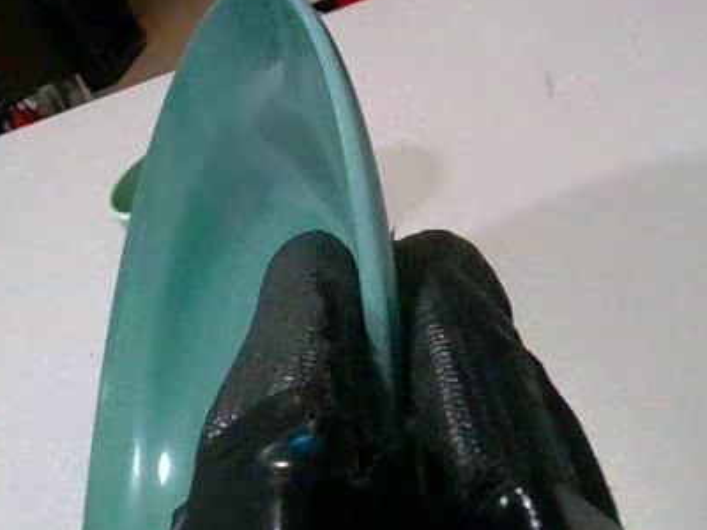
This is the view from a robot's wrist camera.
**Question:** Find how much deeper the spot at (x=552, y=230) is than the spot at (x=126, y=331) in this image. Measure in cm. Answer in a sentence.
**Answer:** Depth-wise, the spot at (x=552, y=230) exceeds the spot at (x=126, y=331) by 8.9 cm.

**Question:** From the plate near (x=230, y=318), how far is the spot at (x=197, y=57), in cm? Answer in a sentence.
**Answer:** The distance separating the plate near (x=230, y=318) and the spot at (x=197, y=57) is roughly 7.8 cm.

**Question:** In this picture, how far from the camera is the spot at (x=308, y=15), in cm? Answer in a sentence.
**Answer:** Along the camera's viewing axis, the spot at (x=308, y=15) is 11.4 cm out.

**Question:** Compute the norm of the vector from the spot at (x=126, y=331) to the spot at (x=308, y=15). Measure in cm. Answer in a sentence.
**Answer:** The 3D distance between the spot at (x=126, y=331) and the spot at (x=308, y=15) comes to 14.9 cm.

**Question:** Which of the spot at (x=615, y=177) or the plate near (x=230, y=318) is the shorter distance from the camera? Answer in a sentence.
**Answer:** Of the two, the spot at (x=615, y=177) and the plate near (x=230, y=318), the one nearest the camera is the plate near (x=230, y=318).

